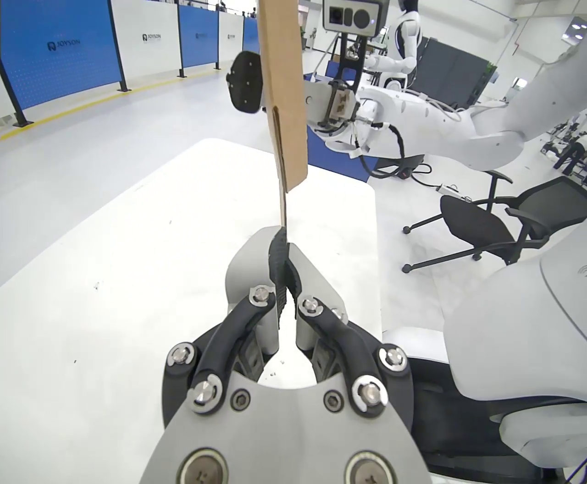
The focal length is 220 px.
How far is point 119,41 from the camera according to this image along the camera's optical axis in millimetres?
2523

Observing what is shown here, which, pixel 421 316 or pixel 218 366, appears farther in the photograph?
pixel 421 316

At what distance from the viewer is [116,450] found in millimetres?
210

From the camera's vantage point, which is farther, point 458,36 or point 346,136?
point 458,36

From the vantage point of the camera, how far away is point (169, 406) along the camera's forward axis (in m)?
0.062

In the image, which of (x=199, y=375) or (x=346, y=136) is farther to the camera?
(x=346, y=136)

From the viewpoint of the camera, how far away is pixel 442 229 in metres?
1.893

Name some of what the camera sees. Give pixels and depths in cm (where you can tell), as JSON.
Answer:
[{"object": "black office chair", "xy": [495, 229], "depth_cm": 115.4}, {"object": "thin carton", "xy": [281, 115]}]

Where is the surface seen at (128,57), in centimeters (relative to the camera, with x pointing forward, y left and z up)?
(272.6, 213.0, 256.4)

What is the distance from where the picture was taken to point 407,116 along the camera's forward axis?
313 mm

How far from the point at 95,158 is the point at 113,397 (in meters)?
2.152

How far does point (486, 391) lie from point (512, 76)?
6.630 metres

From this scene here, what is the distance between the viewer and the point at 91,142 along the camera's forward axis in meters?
1.812

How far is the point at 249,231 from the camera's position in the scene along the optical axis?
47.1cm

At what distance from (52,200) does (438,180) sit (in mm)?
3585

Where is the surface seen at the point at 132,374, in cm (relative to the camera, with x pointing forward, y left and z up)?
(26.2, 19.2, -15.9)

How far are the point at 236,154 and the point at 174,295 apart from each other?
1.678ft

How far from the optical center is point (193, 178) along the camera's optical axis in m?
0.564
